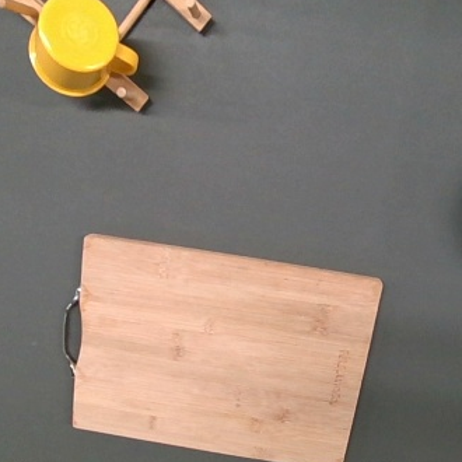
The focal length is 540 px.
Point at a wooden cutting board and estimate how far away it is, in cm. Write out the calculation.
Position in the image: (214, 352)
Endpoints: (81, 331), (362, 375)
Apparent size = sqrt((362 - 81)^2 + (375 - 331)^2) = 284 px
True size: about 32.6 cm
Distance = focal length * true size / apparent size = 540 * 32.6 / 284 = 62.0 cm
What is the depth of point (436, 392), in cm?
62.3
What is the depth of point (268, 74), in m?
0.551
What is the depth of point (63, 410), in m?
0.661
